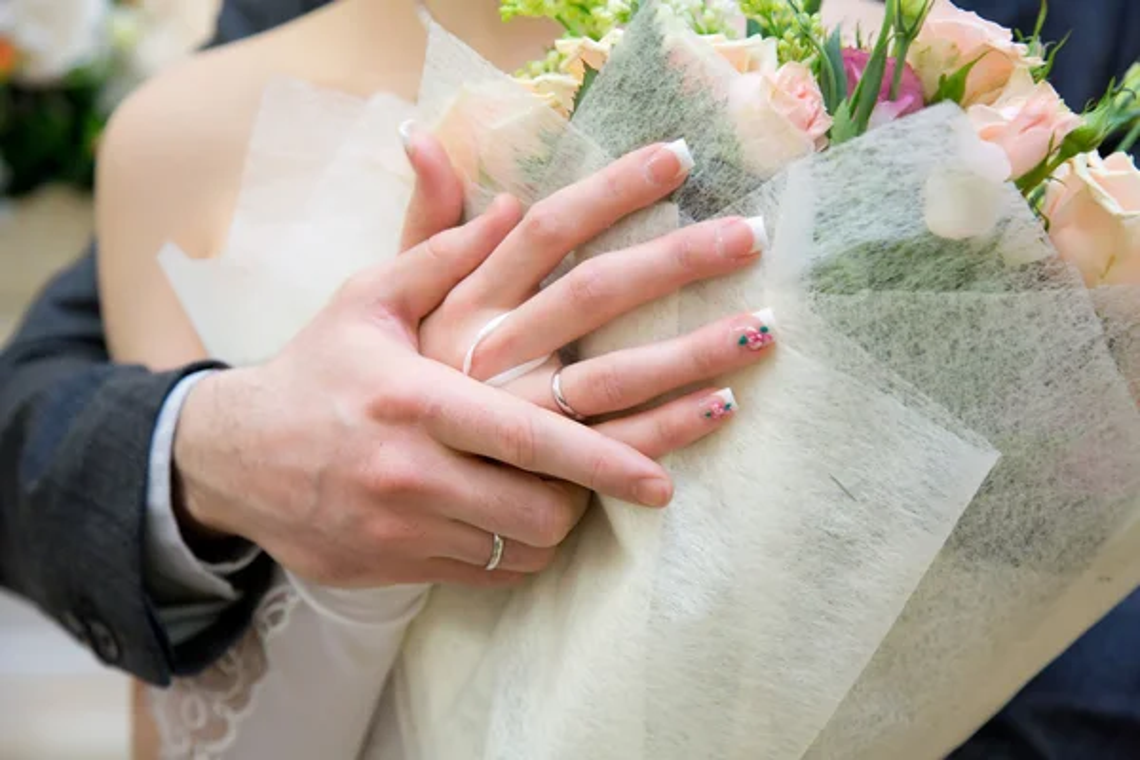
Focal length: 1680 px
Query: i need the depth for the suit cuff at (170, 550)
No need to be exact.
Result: 644 mm
